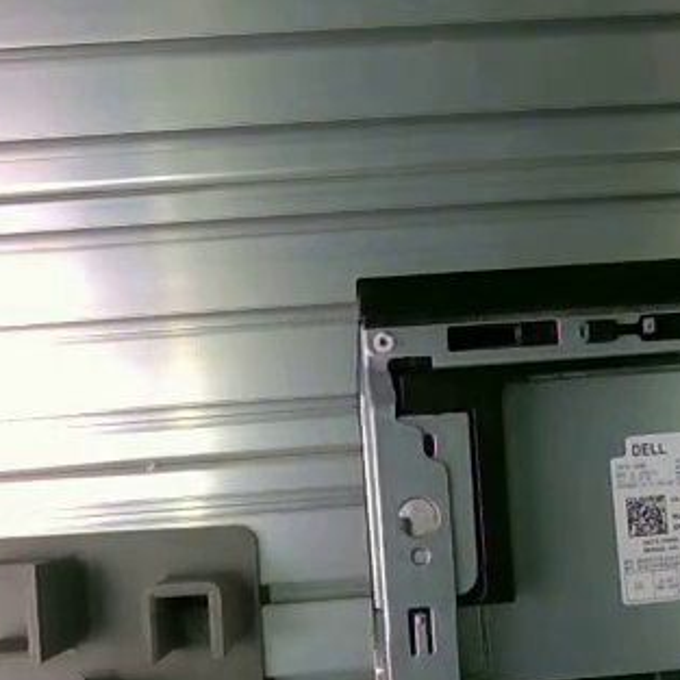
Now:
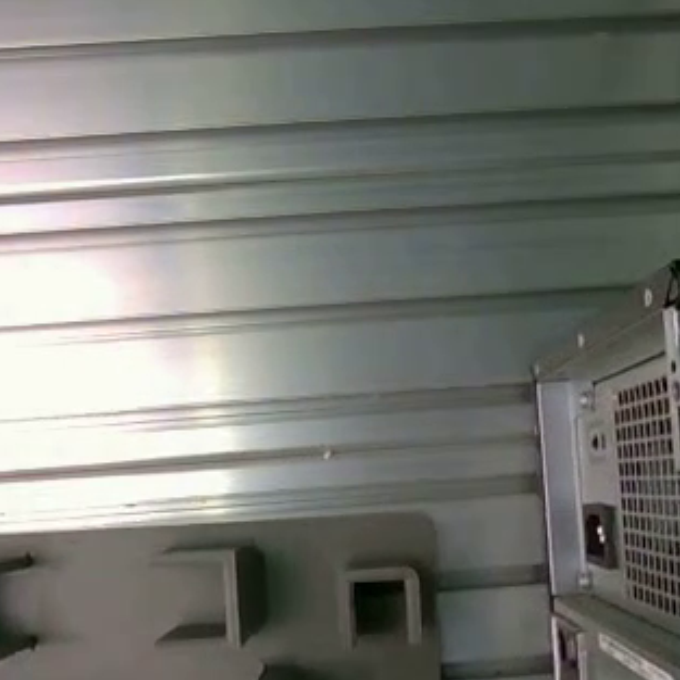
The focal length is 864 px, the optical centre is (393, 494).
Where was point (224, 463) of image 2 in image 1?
[53, 476]
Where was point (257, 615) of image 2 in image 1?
[76, 629]
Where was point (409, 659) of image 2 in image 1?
[229, 673]
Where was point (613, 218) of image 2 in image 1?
[441, 228]
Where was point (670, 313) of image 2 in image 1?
[361, 333]
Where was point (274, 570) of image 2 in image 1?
[97, 583]
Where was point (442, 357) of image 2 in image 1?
[267, 369]
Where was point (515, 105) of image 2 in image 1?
[342, 114]
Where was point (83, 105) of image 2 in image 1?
out of view
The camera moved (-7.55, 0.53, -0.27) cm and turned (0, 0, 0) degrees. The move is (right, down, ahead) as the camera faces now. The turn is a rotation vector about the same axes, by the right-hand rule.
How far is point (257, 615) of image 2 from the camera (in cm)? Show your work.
In image 1: (76, 629)
Lens distortion: small
With the camera's turn undone = (76, 629) rotated by (0, 0, 0) degrees = (76, 629)
Shift in x = 76 - 257 = -181 px
Pixels from centre = 76 - 393 = -317 px
Depth = (focal length * move right - pixels from centre * move ahead) / shift = (864 * (-7.55) - (-317) * (-0.27)) / (-181) = (-6523.2 - 85.59) / (-181) = -6608.79 / (-181) = 36.5 cm
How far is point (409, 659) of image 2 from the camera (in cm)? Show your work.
In image 1: (229, 673)
Lens distortion: small
With the camera's turn undone = (229, 673) rotated by (0, 0, 0) degrees = (229, 673)
Shift in x = 229 - 409 = -180 px
Pixels from centre = 229 - 393 = -164 px
Depth = (focal length * move right - pixels from centre * move ahead) / shift = (864 * (-7.55) - (-164) * (-0.27)) / (-180) = (-6523.2 - 44.28) / (-180) = -6567.48 / (-180) = 36.5 cm
